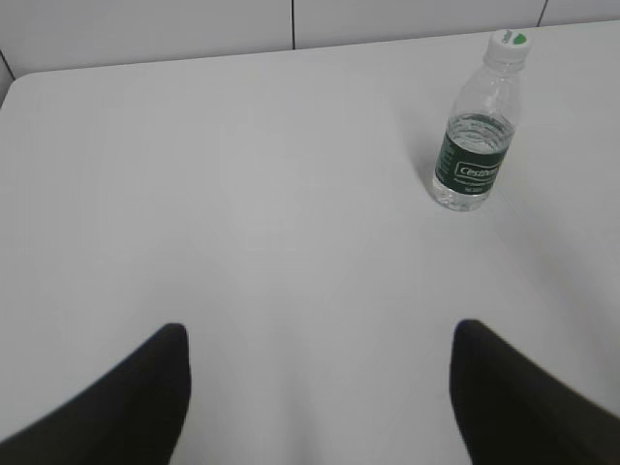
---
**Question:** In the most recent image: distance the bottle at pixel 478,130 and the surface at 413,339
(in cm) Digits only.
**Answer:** 19.0

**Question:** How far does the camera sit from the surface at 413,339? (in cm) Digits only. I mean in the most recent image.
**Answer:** 39.7

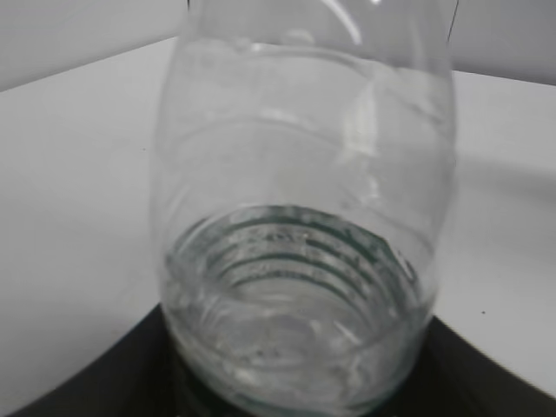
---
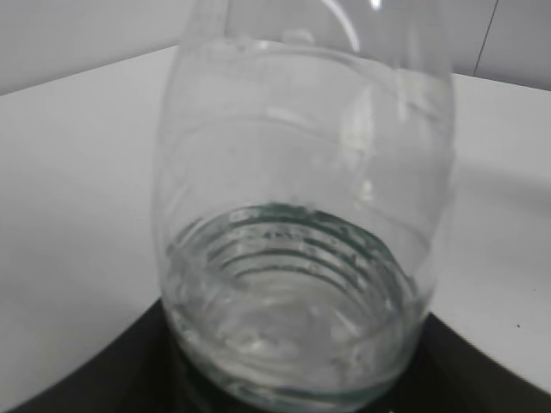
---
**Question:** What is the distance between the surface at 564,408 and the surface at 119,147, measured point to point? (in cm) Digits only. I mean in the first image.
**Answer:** 58.0

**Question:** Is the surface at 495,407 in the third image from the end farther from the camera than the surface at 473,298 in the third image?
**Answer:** no

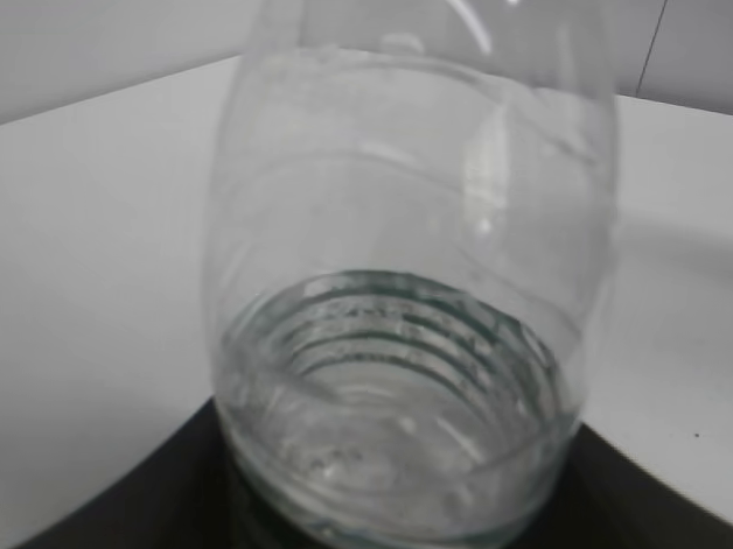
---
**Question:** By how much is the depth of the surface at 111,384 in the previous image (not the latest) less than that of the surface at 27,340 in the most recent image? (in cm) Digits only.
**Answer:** 13.7

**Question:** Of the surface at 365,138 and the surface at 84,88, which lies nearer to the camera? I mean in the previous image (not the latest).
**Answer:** surface at 365,138

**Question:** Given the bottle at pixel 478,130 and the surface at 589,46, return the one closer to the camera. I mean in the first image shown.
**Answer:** bottle at pixel 478,130

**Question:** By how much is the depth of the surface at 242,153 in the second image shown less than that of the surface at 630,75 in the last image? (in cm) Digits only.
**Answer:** 23.5

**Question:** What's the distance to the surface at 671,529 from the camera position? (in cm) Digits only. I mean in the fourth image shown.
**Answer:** 7.0

